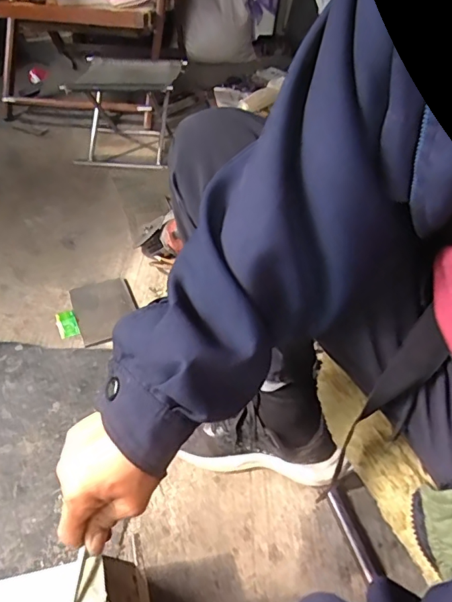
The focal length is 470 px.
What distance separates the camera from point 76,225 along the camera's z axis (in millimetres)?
1083

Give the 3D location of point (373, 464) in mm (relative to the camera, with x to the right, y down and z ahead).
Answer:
(131, 145, 453)

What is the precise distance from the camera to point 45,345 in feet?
2.734

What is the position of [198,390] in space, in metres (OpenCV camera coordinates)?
(-0.022, 0.067, 0.366)

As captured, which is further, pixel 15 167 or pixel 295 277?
pixel 15 167

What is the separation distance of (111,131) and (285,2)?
30.44 inches

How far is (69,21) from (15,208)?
0.558 meters

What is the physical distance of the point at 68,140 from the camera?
4.440 ft

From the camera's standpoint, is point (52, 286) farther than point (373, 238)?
Yes

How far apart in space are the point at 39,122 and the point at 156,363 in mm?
1295

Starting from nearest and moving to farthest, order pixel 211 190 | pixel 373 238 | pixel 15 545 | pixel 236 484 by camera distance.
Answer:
pixel 373 238 < pixel 211 190 < pixel 15 545 < pixel 236 484

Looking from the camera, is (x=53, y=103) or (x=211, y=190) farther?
(x=53, y=103)

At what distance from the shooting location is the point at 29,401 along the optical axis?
73.7cm

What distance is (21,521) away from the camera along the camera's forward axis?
61.0 centimetres

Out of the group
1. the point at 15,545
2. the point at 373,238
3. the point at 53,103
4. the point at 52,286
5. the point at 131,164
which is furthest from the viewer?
the point at 53,103

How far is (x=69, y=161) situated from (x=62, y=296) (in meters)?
0.561

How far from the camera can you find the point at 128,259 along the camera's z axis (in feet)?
3.262

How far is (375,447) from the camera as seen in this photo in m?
0.461

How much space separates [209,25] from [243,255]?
148.7cm

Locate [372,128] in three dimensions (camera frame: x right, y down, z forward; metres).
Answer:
(0.090, -0.106, 0.285)

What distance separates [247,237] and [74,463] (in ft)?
0.766

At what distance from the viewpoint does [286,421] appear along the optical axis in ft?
2.023

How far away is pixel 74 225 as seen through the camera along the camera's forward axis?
1.082m
